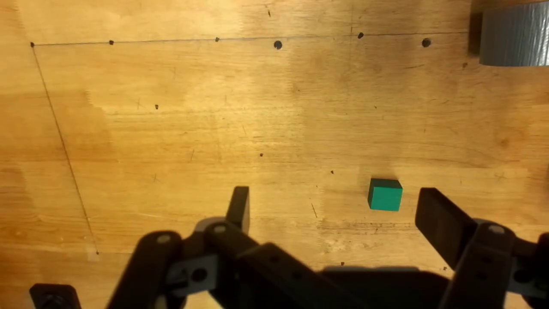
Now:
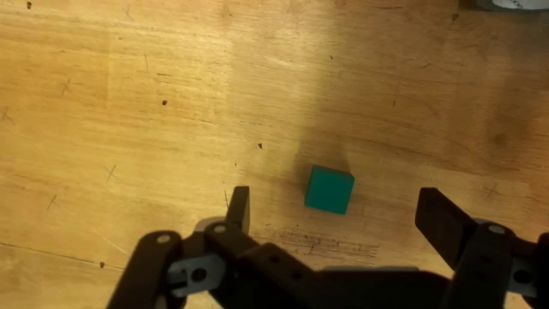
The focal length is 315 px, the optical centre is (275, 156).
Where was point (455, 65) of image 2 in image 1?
[467, 98]
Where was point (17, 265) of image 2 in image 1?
hidden
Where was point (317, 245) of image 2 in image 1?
[379, 228]
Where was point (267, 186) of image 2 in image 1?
[340, 196]
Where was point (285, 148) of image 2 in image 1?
[349, 171]
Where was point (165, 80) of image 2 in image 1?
[259, 140]
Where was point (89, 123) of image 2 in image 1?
[212, 175]
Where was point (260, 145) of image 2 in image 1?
[332, 171]
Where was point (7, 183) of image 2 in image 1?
[165, 219]
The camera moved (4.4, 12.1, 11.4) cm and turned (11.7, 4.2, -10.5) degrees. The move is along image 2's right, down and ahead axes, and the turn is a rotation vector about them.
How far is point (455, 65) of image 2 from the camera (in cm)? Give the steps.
Match in image 1: (467, 98)
Lens distortion: small
Without the rotation = (467, 98) rotated by (-11.7, -4.2, 10.5) degrees = (437, 196)
Disparity in y = 196 - 65 = 131 px
Pixels from centre = 196 - 156 = 40 px
Depth = (focal length × move down - pixels from centre × move ahead) / disparity = (315 × 12.1 - 40 × 11.4) / 131 = (3811.5 - 456) / 131 = 3355.5 / 131 = 25.6 cm
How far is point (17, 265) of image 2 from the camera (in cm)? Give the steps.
Match in image 1: hidden, so can't triangulate
Estimated depth ≈ 31.4 cm
